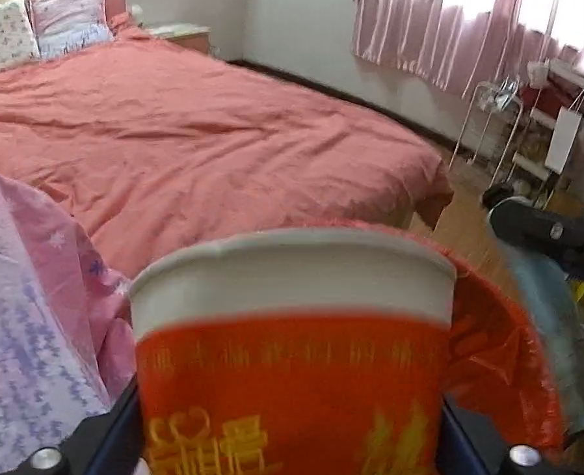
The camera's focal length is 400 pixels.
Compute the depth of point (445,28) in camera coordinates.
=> It's about 189.4 cm away.
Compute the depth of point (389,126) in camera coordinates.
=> It's about 115.5 cm away.
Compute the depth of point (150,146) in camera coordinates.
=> It's about 91.9 cm away.
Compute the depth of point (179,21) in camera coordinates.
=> It's about 236.5 cm away.
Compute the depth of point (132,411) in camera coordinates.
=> It's about 8.8 cm away.
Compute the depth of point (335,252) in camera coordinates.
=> It's about 8.7 cm away.
